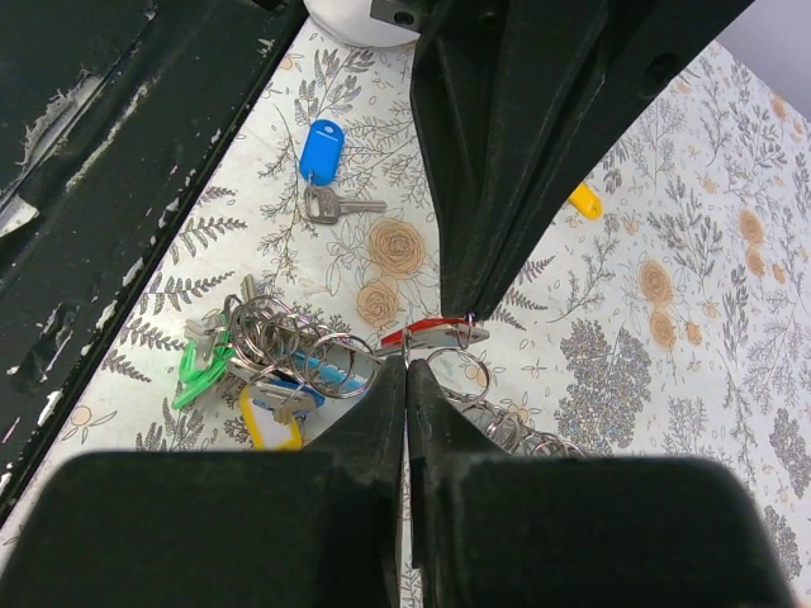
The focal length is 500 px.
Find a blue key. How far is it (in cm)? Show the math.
Pixel: (325, 139)
Endpoints: (304, 147), (339, 158)
Apparent size = √((339 - 304)² + (158 - 147)²) = 37 px
Real size ≈ 2.2 cm
Depth = focal length × real size / apparent size = 500 × 2.2 / 37 = 29.7 cm
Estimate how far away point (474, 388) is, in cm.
30.9
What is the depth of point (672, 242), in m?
0.438
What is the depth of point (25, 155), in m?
0.231
